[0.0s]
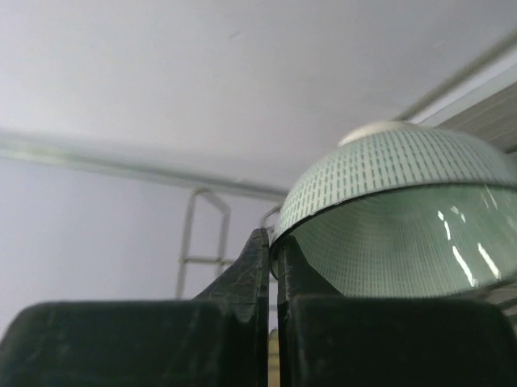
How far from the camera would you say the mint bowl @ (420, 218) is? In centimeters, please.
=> about 17.8 centimeters
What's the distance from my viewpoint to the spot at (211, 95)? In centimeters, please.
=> about 43.8 centimeters
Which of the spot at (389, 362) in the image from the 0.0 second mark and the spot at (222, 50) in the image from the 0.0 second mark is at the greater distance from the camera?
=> the spot at (222, 50) in the image from the 0.0 second mark
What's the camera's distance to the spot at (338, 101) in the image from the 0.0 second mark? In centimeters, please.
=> about 41.0 centimeters
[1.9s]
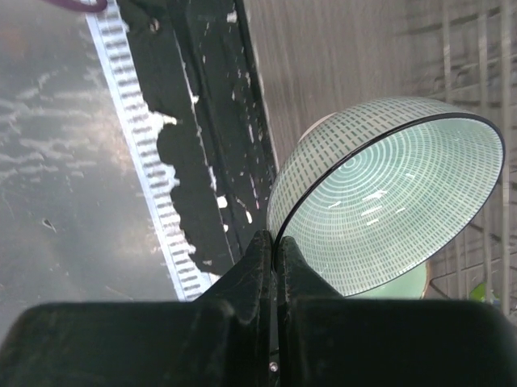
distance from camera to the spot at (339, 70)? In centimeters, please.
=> about 35.3 centimeters
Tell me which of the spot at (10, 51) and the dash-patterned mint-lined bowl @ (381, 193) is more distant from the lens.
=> the spot at (10, 51)
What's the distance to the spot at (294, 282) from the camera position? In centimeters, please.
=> about 8.9 centimeters
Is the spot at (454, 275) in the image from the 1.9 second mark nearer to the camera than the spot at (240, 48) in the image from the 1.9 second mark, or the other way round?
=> the spot at (240, 48) in the image from the 1.9 second mark
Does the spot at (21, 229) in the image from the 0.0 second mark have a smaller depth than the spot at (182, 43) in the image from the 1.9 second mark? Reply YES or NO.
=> NO
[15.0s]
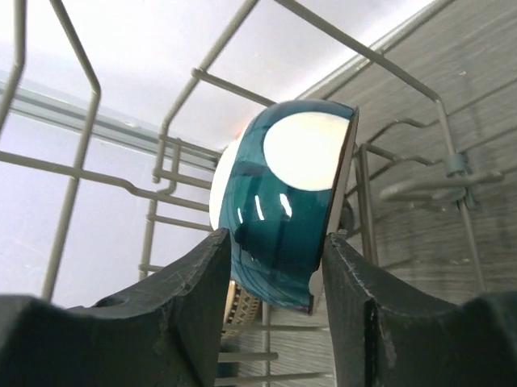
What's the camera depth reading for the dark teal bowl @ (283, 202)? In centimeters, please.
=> about 13.7 centimeters
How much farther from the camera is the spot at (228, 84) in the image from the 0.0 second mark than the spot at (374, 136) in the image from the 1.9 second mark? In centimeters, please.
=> 29.3 centimeters
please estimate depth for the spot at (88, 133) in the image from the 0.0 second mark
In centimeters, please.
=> about 62.0 centimeters
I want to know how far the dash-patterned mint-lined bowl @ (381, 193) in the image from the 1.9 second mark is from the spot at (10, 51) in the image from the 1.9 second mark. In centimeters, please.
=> about 32.3 centimeters
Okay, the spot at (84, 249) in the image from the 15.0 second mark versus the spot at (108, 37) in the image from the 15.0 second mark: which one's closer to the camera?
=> the spot at (108, 37) in the image from the 15.0 second mark
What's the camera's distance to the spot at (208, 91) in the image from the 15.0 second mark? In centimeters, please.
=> about 47.5 centimeters
